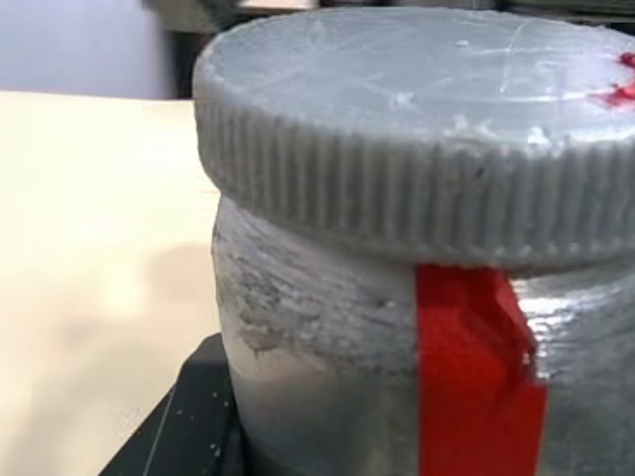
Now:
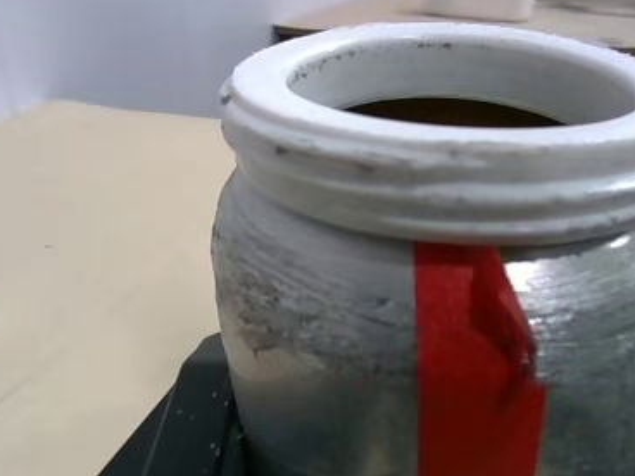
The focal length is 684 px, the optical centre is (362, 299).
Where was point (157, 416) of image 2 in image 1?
on the gripper
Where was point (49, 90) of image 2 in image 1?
out of view
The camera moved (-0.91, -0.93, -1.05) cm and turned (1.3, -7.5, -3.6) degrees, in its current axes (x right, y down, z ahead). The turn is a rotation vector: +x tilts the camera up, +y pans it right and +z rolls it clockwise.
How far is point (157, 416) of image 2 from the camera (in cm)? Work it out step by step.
Same point in image 1: it moves with the camera, so can't triangulate
Estimated depth ≈ 7.0 cm
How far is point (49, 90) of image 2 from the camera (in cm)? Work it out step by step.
Same point in image 1: out of view, so can't triangulate
Estimated depth ≈ 81.2 cm
